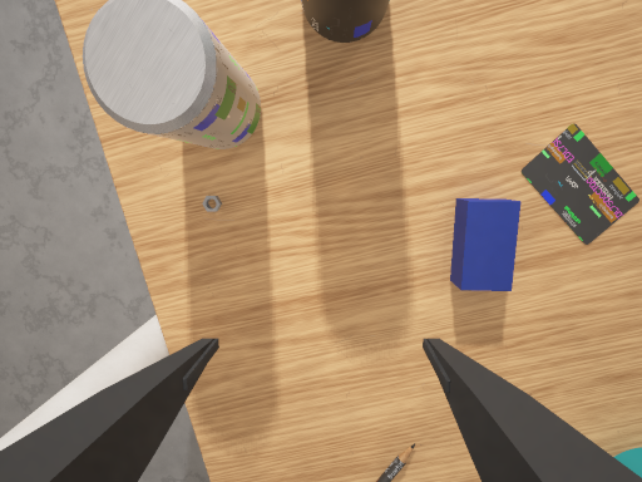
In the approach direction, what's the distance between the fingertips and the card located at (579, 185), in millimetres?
147 millimetres

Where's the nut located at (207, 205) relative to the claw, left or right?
left

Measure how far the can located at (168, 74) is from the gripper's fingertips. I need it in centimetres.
14.6 centimetres

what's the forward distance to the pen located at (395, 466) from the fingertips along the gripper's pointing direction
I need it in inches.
5.7 inches

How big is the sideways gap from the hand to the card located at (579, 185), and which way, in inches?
right 8.0 inches

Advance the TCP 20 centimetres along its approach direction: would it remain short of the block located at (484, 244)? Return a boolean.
false

